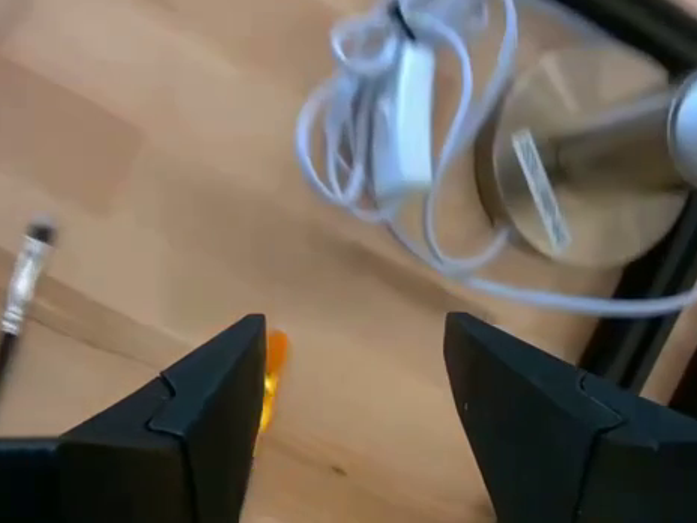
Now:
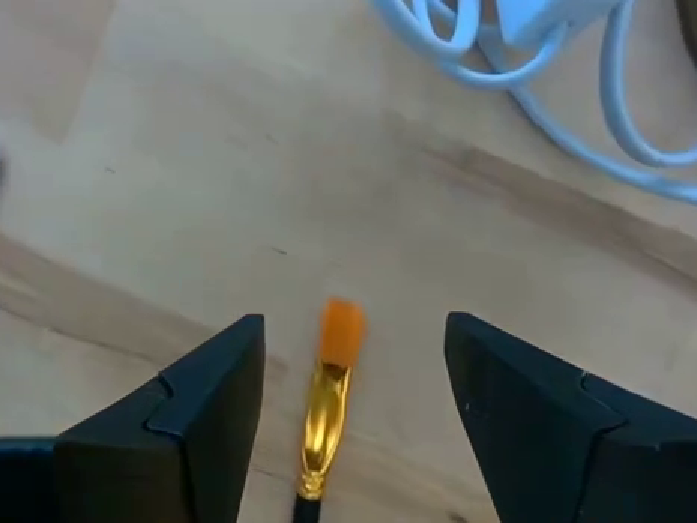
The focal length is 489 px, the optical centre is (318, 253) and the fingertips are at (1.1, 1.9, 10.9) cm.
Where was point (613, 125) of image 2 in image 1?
[427, 242]
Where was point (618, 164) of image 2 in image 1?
[434, 263]
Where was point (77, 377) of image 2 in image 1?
[99, 377]
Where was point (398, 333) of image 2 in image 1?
[311, 355]
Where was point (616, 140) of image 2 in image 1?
[429, 250]
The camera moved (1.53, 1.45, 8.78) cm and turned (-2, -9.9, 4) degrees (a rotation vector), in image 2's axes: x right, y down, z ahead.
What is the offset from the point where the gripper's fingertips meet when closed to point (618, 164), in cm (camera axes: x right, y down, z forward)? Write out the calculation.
In image 1: (434, 263)
Lens distortion: small
Without the rotation = (434, 263) rotated by (2, 9.9, -4) degrees = (528, 234)
Shift in x = 528 - 618 = -90 px
Pixels from centre = 528 - 318 = 210 px
Depth = (focal length × move right - pixels from centre × move ahead) / shift = (489 × 1.53 - 210 × 8.78) / (-90) = (748.17 - 1843.8) / (-90) = -1095.63 / (-90) = 12.2 cm
Right of the camera = (x - centre x) × depth / focal length = (618 - 318) × 12.2 / 489 = 7.5 cm
Down from the camera = (y - centre y) × depth / focal length = (164 - 253) × 12.2 / 489 = -2.2 cm
Offset = (right, down, depth) - fingertips = (7.5, -2.2, 12.2) - (1.1, 1.9, 10.9) = (6.4, -4.1, 1.3) cm
Is that point where the fingertips would close? no
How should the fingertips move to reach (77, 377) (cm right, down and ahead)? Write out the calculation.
In image 1: (99, 377)
Lens distortion: small
Without the rotation = (99, 377) rotated by (2, 9.9, -4) degrees = (203, 364)
Shift in x = 203 - 77 = 126 px
Pixels from centre = 203 - 318 = -115 px
Depth = (focal length × move right - pixels from centre × move ahead) / shift = (489 × 1.53 - (-115) × 8.78) / 126 = (748.17 - (-1009.7)) / 126 = 1757.87 / 126 = 14.0 cm
Right of the camera = (x - centre x) × depth / focal length = (77 - 318) × 14.0 / 489 = -6.9 cm
Down from the camera = (y - centre y) × depth / focal length = (377 - 253) × 14.0 / 489 = 3.6 cm
Offset = (right, down, depth) - fingertips = (-6.9, 3.6, 14.0) - (1.1, 1.9, 10.9) = (-8.0, 1.7, 3.1) cm
Is that point where the fingertips would close? no
